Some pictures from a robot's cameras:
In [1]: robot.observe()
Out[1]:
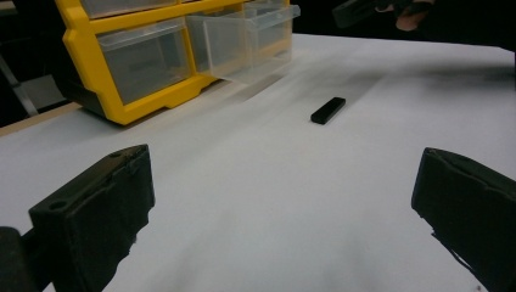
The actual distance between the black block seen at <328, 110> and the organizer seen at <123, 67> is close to 24 cm.
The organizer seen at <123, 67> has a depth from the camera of 31 cm.
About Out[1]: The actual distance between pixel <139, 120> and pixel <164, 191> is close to 15 cm.
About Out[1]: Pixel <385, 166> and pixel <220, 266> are 16 cm apart.
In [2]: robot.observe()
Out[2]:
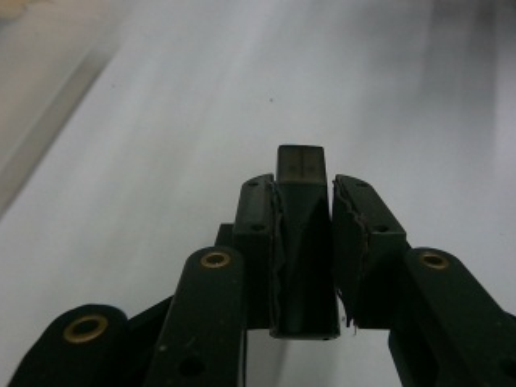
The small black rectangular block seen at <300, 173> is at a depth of 10 cm.
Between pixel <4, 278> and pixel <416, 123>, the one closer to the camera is pixel <4, 278>.
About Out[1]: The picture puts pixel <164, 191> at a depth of 22 cm.
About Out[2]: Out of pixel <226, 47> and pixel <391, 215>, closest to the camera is pixel <391, 215>.
